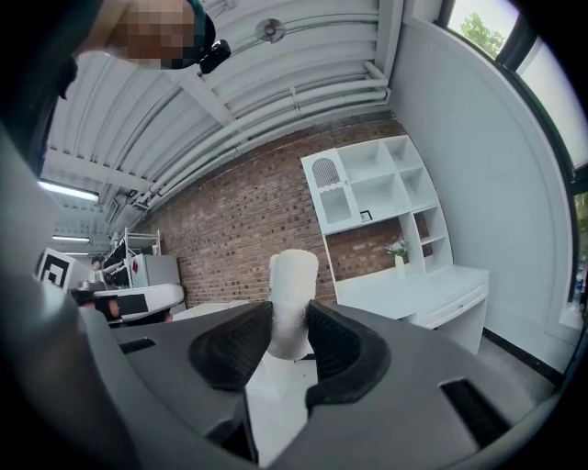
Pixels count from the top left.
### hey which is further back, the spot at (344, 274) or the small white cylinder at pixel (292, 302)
the spot at (344, 274)

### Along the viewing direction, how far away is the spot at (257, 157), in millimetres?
1560 millimetres

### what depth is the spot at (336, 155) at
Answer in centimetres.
99.4 centimetres

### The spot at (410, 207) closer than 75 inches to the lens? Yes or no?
yes

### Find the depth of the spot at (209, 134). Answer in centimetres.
149.1 centimetres

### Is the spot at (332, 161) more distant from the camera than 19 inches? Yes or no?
yes

